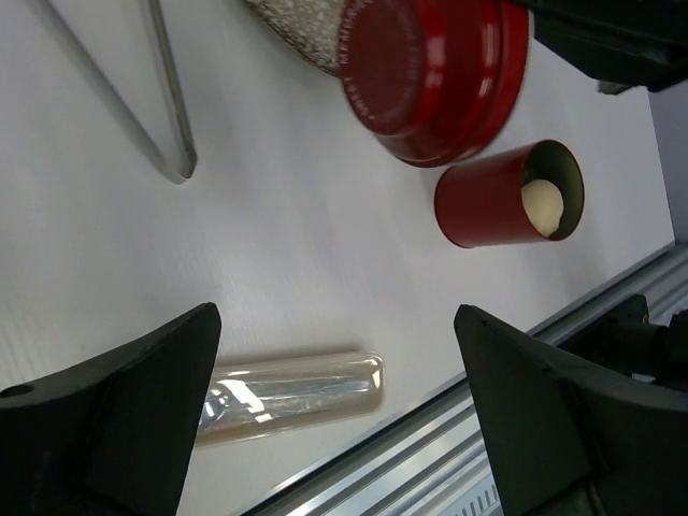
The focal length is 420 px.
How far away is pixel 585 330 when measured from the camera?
1.662ft

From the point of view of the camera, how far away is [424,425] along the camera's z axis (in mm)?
392

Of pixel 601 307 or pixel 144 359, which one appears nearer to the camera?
pixel 144 359

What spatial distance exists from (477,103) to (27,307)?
0.271 meters

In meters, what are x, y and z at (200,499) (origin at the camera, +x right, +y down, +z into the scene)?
(-0.103, 0.168, 0.294)

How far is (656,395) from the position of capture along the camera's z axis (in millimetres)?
73

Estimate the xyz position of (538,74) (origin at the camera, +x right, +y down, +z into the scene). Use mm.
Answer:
(225, -219, 486)

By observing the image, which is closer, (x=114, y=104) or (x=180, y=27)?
(x=114, y=104)

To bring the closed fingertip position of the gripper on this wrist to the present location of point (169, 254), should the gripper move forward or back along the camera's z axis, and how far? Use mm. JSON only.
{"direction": "forward", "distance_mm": 139}

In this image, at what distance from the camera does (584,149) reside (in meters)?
0.529

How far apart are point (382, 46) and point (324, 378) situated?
249mm

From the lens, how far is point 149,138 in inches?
11.12

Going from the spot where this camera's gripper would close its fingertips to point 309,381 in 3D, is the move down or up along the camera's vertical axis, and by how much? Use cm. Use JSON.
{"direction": "down", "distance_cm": 7.2}

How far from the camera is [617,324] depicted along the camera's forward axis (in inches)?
20.38

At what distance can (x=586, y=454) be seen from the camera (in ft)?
0.238

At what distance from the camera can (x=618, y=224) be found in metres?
0.565

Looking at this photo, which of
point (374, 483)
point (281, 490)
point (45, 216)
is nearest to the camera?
point (45, 216)

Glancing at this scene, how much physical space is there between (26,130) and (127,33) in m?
0.091

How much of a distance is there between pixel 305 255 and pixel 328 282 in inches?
1.18

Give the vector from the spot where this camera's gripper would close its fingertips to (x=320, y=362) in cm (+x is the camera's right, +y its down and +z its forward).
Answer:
(-1.8, 6.0, 18.2)

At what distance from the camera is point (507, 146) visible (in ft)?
1.500

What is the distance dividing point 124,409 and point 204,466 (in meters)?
0.248

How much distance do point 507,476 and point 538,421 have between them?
26 millimetres

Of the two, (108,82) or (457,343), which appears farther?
(457,343)

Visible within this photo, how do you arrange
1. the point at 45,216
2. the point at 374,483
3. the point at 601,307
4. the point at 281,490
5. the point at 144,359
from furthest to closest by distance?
the point at 601,307
the point at 374,483
the point at 281,490
the point at 45,216
the point at 144,359

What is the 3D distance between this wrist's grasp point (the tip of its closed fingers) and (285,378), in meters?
0.184

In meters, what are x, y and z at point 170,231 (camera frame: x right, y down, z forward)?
(-0.121, -0.021, 0.288)
